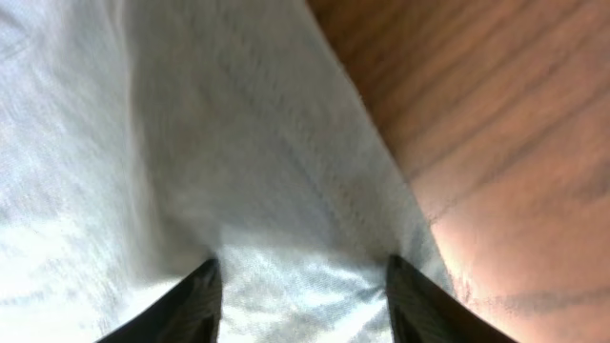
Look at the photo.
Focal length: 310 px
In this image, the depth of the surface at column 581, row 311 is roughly 10 cm.
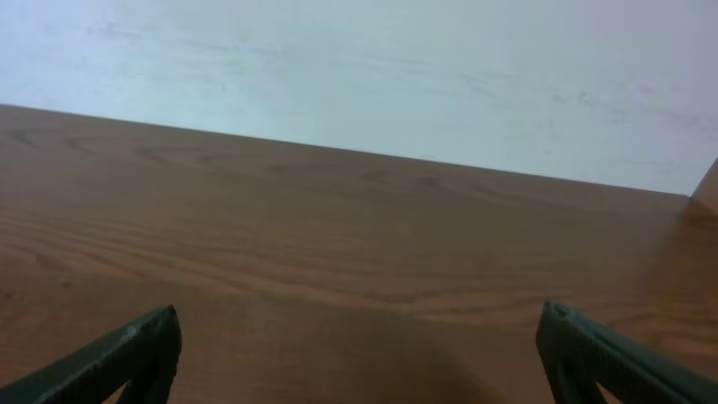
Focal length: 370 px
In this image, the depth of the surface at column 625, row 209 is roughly 55 cm.
